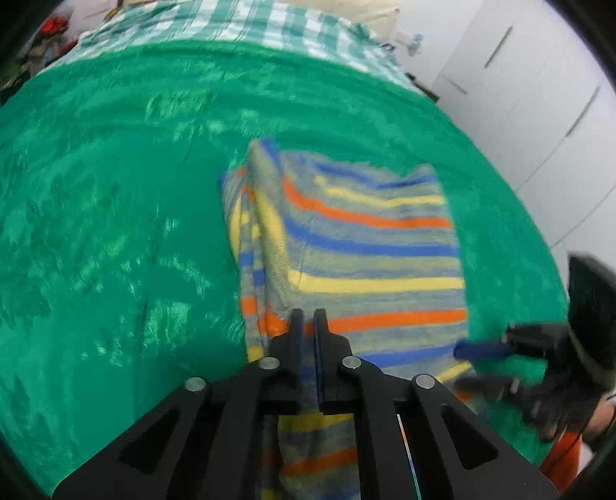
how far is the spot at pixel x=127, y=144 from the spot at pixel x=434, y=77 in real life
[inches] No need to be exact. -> approximately 87 in
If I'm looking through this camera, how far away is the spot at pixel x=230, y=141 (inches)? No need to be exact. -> approximately 8 in
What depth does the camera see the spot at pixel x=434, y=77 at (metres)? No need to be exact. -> approximately 1.35 m
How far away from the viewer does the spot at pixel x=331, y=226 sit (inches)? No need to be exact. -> approximately 6 in
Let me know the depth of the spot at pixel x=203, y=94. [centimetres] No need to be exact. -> approximately 24 cm
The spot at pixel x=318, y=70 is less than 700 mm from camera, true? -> yes
